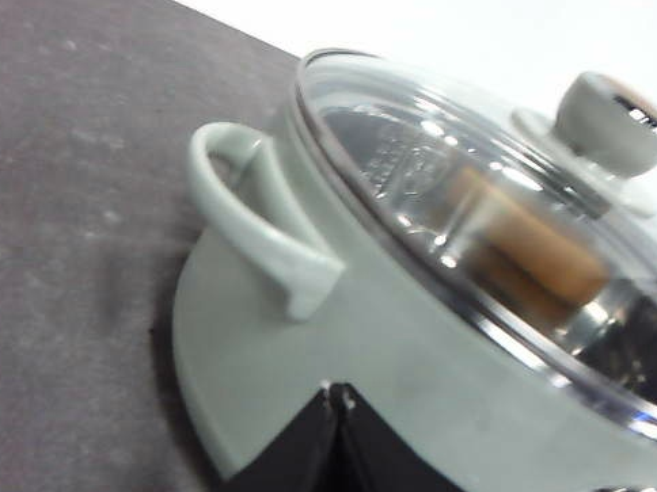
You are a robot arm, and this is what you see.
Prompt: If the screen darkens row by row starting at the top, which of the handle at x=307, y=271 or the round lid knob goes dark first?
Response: the round lid knob

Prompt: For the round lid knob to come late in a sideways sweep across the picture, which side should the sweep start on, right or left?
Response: left

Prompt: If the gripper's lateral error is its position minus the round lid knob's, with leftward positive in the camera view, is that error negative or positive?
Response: positive

